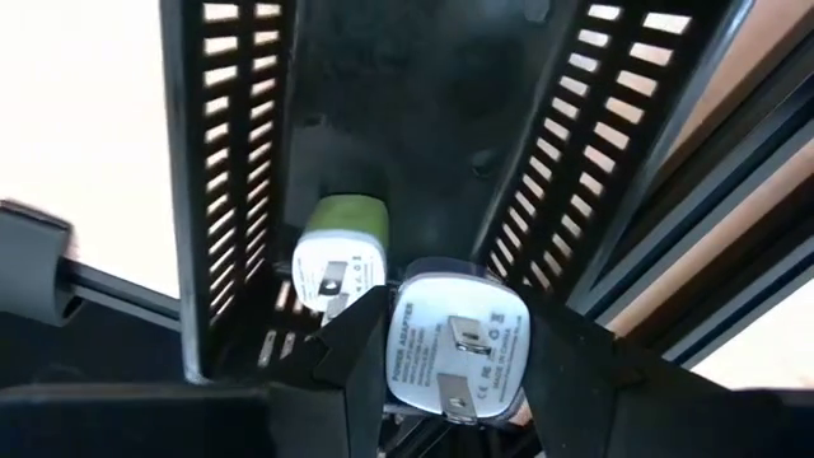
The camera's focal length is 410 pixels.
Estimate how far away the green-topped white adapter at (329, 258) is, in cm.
13.7
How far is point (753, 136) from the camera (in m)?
0.147
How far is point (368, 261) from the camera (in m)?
0.137
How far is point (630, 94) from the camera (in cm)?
11.4
